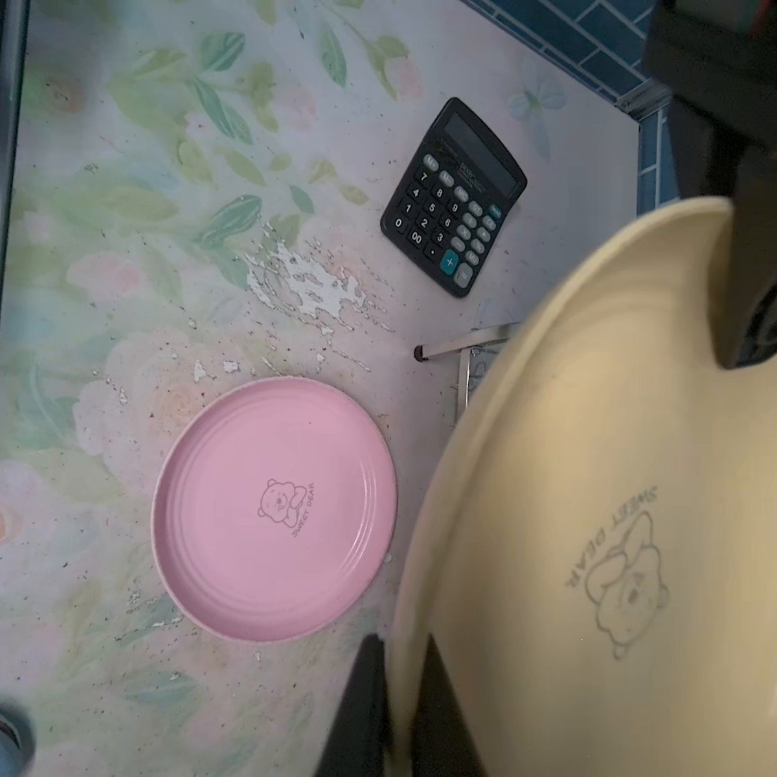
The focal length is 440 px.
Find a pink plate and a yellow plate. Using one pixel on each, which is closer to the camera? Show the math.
Pink plate: at (274, 503), depth ≈ 36.7 cm
Yellow plate: at (633, 575), depth ≈ 13.5 cm
Depths: 13.5 < 36.7
Closer to the camera: yellow plate
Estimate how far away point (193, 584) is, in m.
0.332
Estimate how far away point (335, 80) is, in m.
0.406
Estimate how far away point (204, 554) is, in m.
0.338
